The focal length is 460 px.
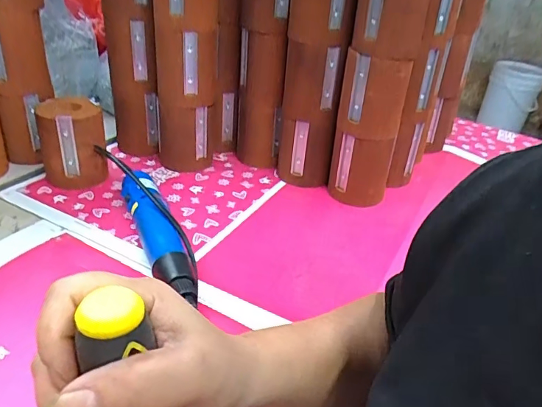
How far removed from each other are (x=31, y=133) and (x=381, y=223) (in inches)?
18.62

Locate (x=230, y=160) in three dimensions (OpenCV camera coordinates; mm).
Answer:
(-62, -66, 705)

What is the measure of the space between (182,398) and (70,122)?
0.467 meters

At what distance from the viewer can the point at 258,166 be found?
71.0 centimetres

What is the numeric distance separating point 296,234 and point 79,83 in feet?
1.557

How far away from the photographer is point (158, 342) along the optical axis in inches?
7.60

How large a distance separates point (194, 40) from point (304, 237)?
0.276 meters

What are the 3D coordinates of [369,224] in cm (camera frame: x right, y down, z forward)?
(12.3, 2.6, 57.1)

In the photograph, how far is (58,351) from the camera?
0.176 m

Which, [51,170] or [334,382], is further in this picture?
[51,170]

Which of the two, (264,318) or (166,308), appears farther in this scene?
(264,318)

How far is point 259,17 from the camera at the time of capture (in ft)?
1.887

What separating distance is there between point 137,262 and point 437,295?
357 mm

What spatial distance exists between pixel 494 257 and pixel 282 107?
47.1 centimetres

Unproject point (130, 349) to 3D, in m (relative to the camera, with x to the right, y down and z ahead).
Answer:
(-0.054, 0.056, 0.175)

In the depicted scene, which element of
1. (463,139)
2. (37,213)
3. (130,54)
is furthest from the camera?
(463,139)

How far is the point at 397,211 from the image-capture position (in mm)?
607

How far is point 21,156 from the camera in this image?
61.5 centimetres

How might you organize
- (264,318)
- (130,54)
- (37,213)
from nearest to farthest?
(264,318), (37,213), (130,54)

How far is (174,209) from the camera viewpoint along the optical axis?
58.4cm

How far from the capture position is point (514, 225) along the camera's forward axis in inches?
7.68

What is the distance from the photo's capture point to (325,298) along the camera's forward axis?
46.5 cm

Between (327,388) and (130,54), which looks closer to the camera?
(327,388)
